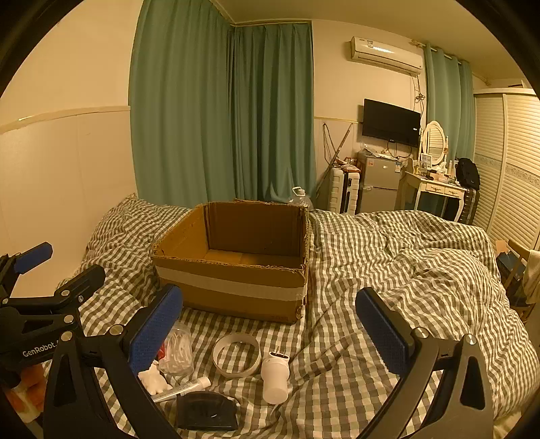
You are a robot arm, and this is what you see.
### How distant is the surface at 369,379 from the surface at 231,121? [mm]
2527 millimeters

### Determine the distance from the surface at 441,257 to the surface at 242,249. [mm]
563 millimeters

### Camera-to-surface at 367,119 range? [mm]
1895 millimeters

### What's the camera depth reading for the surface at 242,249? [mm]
570 millimeters

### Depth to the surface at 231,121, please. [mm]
2190 millimeters

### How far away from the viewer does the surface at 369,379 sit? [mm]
177 millimeters

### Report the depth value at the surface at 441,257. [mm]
416 millimeters

